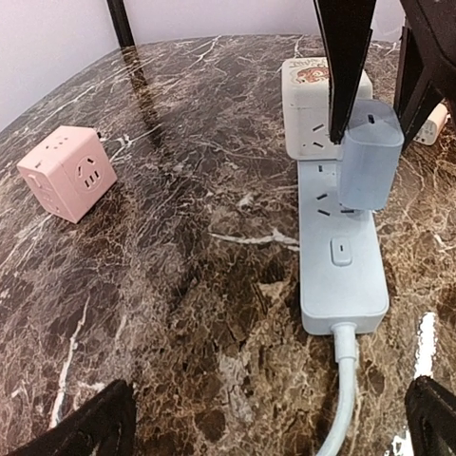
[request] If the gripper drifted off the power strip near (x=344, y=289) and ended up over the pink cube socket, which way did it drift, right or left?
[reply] Left.
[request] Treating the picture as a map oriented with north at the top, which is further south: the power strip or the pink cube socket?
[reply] The power strip.
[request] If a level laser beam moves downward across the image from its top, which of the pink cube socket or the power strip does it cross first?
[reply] The pink cube socket.
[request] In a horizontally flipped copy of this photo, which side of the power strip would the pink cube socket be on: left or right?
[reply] Right.
